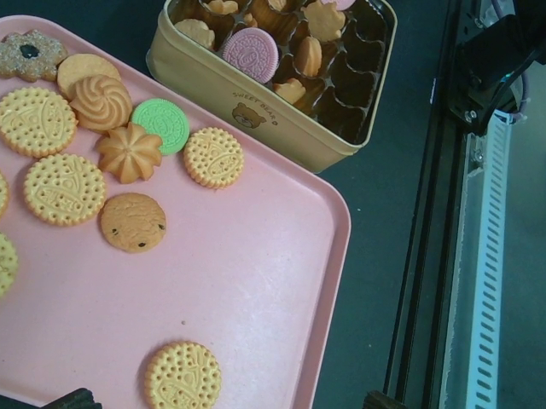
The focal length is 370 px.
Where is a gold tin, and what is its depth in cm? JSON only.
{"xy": [317, 129], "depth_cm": 27.7}
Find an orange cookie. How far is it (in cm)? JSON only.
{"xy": [81, 66], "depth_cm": 25.9}
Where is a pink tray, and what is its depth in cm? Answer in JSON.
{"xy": [229, 289], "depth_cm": 26.9}
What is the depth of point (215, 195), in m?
0.28
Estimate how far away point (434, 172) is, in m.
0.40
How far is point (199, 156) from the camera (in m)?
0.28
